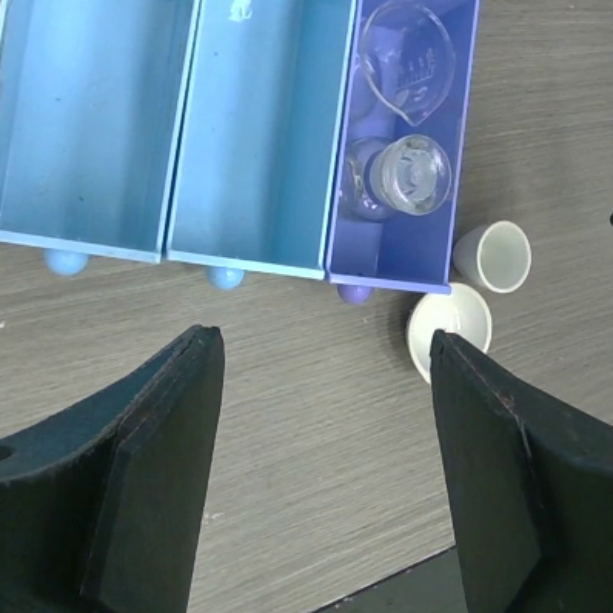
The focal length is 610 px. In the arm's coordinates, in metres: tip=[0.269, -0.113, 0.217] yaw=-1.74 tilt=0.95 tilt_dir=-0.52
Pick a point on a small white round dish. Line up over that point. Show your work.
Small white round dish: pixel (462, 313)
Where the gripper would land: (168, 296)
Gap right in the image ≈ 0.186 m
Gap up in the image ≈ -0.015 m
Image right, in the arm's axes = (cos(yaw), sin(yaw)) = (cos(-1.74), sin(-1.74)) = (-0.168, -0.986)
Image up, in the arm's axes = (-sin(yaw), cos(yaw)) = (0.986, -0.168)
Move = gap right × image right + gap up × image up = 0.186 × (-0.168, -0.986) + (-0.015) × (0.986, -0.168) = (-0.046, -0.181) m
Target = tip + move = (0.269, -0.113) + (-0.046, -0.181) = (0.223, -0.294) m
Length of the move = √((-0.046)² + (-0.181)²) = 0.187 m
Already lined up (within 0.02 m)? 0.187 ≥ 0.02, so no
